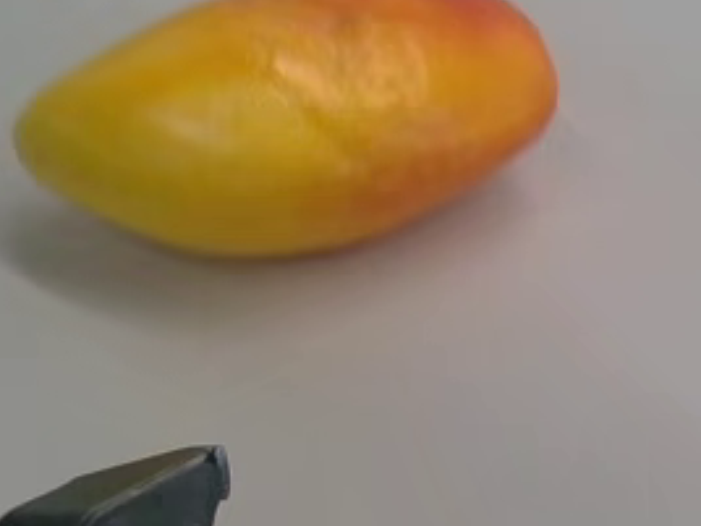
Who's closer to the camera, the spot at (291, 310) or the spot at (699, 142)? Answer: the spot at (291, 310)
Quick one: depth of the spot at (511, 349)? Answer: 223mm
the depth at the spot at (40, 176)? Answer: 212mm
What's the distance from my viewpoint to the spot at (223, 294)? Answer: 231mm
